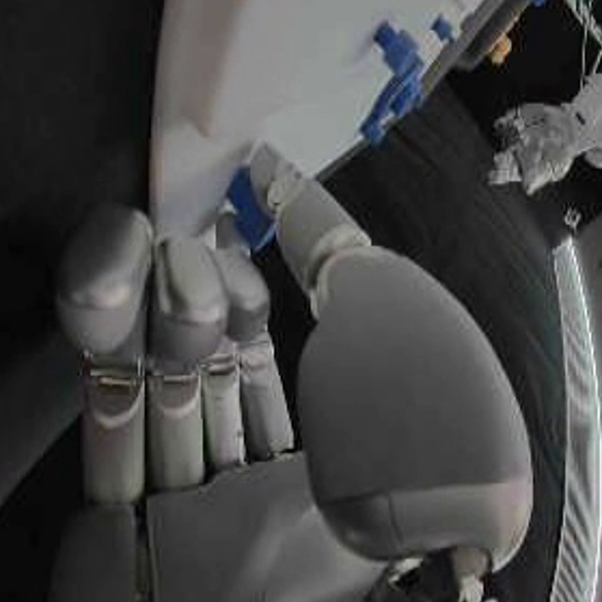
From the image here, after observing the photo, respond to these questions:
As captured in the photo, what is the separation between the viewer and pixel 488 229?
1.505 m

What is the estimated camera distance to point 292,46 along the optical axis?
0.193 ft

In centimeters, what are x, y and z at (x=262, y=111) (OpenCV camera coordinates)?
(-1.0, -4.1, 7.2)

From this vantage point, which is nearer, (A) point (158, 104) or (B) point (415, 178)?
(A) point (158, 104)

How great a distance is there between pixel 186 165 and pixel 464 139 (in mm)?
2320

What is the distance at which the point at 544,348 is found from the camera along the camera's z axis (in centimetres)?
144.3

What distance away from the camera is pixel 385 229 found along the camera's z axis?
1060 mm

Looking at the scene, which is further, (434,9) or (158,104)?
(434,9)

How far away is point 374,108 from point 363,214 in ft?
2.668

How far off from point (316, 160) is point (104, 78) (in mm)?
188

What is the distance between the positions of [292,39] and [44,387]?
0.499 ft

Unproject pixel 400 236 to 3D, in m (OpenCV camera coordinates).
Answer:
(0.389, -0.201, 1.088)

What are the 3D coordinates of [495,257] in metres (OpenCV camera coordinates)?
(1.107, -0.189, 1.436)

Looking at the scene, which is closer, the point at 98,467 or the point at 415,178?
the point at 98,467

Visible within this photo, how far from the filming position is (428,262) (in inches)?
44.02

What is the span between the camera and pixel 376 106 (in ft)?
0.767

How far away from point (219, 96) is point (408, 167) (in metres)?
1.429

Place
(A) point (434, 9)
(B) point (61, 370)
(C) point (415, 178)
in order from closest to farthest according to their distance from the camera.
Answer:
(B) point (61, 370), (A) point (434, 9), (C) point (415, 178)

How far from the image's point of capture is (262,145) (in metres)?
0.111

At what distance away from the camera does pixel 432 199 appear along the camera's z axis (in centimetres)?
129.4

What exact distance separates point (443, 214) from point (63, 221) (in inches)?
58.51

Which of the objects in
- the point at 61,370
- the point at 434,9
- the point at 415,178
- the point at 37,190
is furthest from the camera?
the point at 415,178

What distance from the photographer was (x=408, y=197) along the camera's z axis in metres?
1.203
